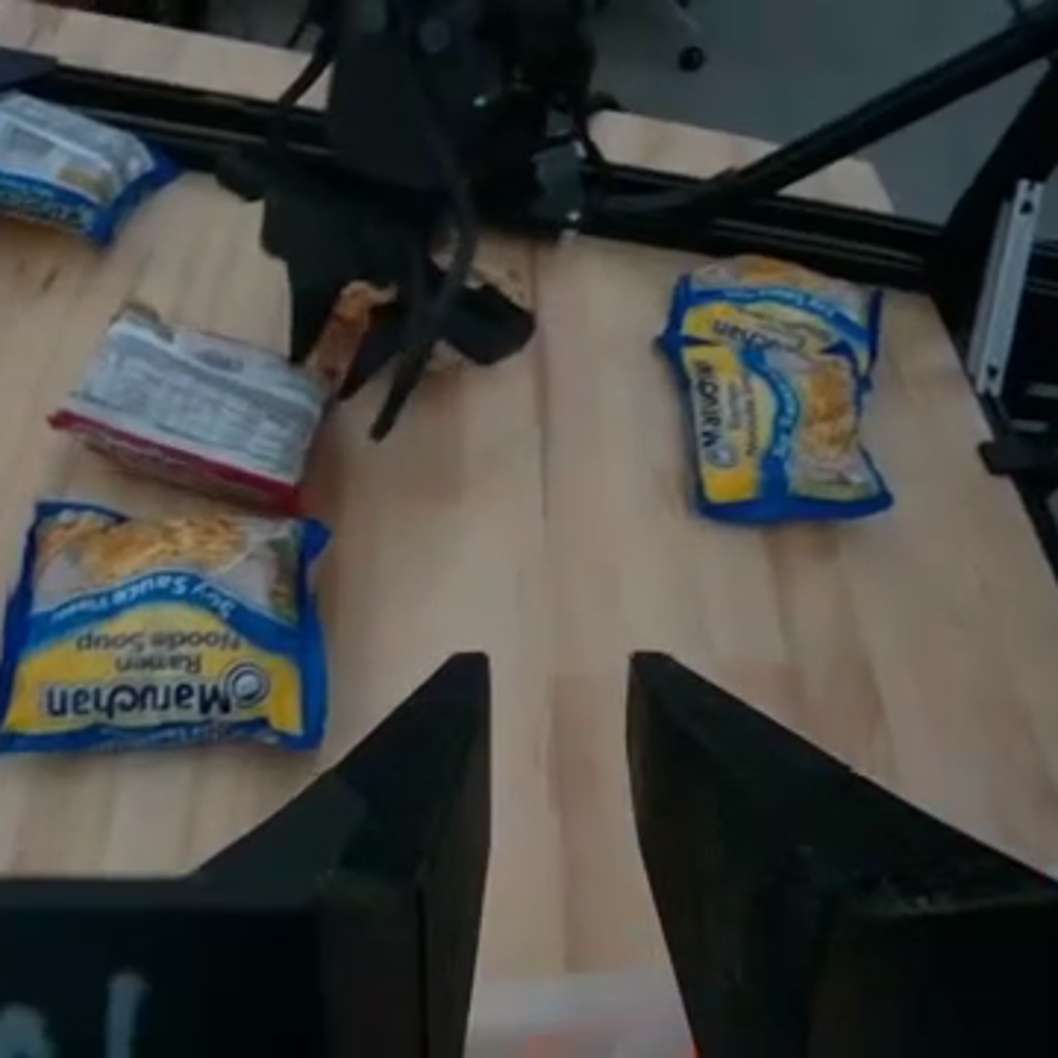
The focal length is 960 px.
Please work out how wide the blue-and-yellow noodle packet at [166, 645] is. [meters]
0.13 meters

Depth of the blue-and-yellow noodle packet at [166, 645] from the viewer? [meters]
0.41 meters

